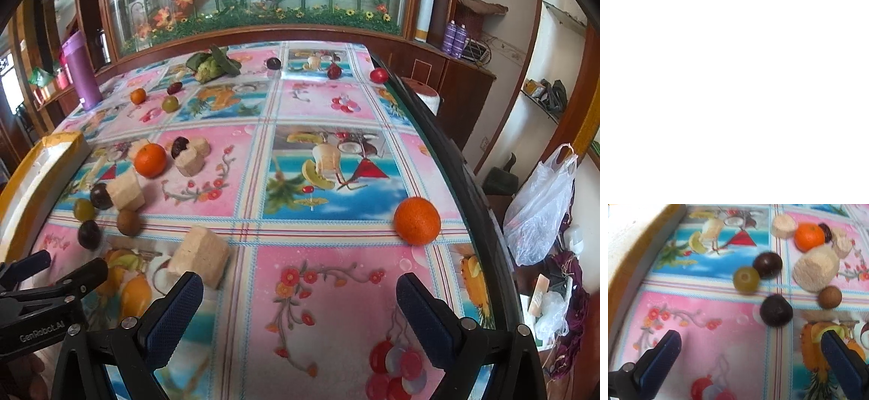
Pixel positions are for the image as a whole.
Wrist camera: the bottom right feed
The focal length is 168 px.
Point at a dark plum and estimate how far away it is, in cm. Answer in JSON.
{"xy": [776, 310], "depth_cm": 12.1}
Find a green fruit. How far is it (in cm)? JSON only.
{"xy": [747, 279], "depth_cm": 13.2}
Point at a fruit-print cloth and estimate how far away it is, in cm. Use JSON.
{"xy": [726, 327], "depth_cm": 13.1}
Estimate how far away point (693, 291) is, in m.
0.147
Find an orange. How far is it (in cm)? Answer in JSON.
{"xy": [808, 237], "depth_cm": 16.4}
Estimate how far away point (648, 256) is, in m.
0.146
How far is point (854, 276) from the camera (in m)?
0.167
